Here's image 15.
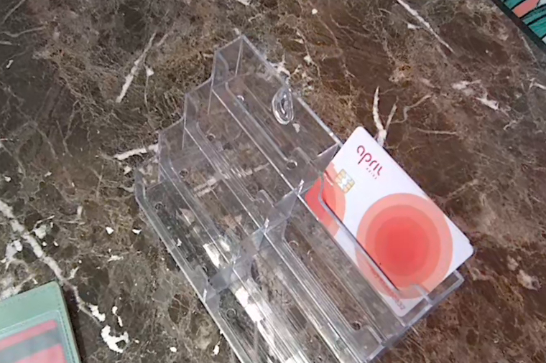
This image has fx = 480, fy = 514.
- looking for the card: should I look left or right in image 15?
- Right.
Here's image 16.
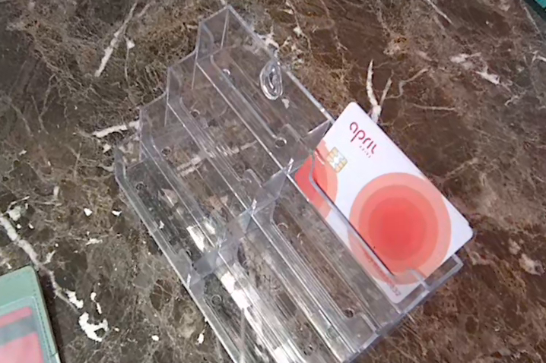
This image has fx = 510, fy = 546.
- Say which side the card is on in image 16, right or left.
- Right.
